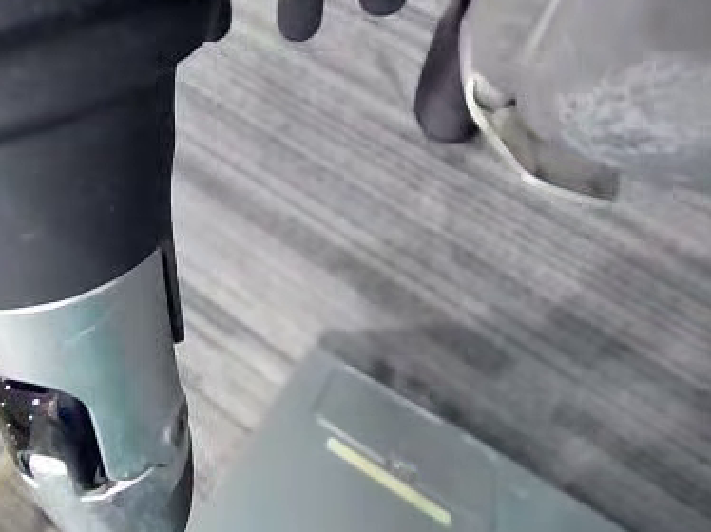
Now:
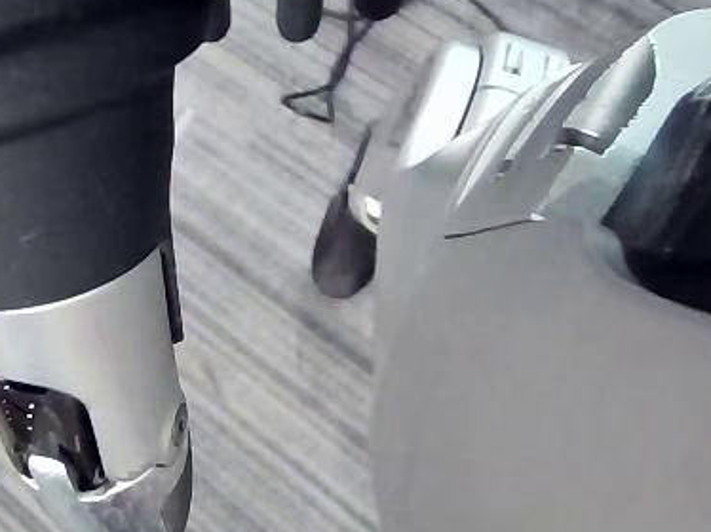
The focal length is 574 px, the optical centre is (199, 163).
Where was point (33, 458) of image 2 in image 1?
on the gripper
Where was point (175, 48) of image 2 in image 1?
on the gripper
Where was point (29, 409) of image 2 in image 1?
on the gripper
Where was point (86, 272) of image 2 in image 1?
on the gripper
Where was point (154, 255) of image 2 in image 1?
on the gripper
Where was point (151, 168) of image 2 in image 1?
on the gripper
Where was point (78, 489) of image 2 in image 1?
on the gripper
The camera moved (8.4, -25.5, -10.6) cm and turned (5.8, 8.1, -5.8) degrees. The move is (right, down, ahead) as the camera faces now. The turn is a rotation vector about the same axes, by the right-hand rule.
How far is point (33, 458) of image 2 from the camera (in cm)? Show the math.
Same point in image 1: it moves with the camera, so can't triangulate
Depth by eye ≈ 6.6 cm
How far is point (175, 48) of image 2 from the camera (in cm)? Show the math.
Same point in image 1: it moves with the camera, so can't triangulate
Depth by eye ≈ 5.9 cm
